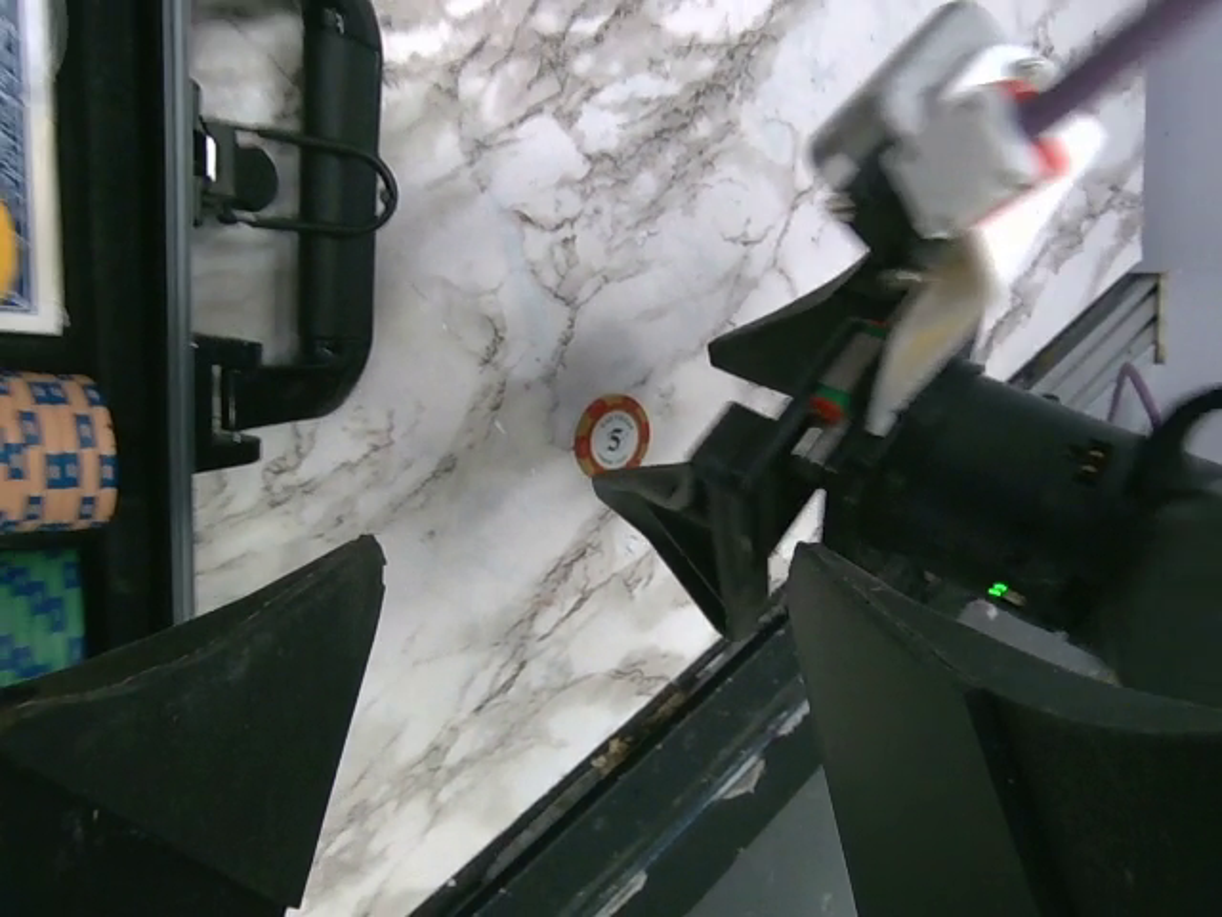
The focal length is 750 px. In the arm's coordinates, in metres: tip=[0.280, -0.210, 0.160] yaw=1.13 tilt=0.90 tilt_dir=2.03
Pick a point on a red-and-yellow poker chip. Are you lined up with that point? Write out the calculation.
Red-and-yellow poker chip: at (613, 428)
Where the gripper would land if it went straight down: (341, 452)
Error right in the image ~ 0.118 m
Error up in the image ~ -0.004 m
Image right, in the arm's axes = (cos(yaw), sin(yaw)) = (cos(1.13), sin(1.13)) = (0.427, 0.904)
Image up, in the arm's axes = (-sin(yaw), cos(yaw)) = (-0.904, 0.427)
Move = error right * image right + error up * image up = 0.118 * (0.427, 0.904) + (-0.004) * (-0.904, 0.427) = (0.054, 0.105) m
New position = tip + move = (0.280, -0.210) + (0.054, 0.105) = (0.334, -0.105) m
Length of the move = sqrt(0.054**2 + 0.105**2) = 0.118 m
Lined up (within 0.02 m)? 0.118 >= 0.02, so no
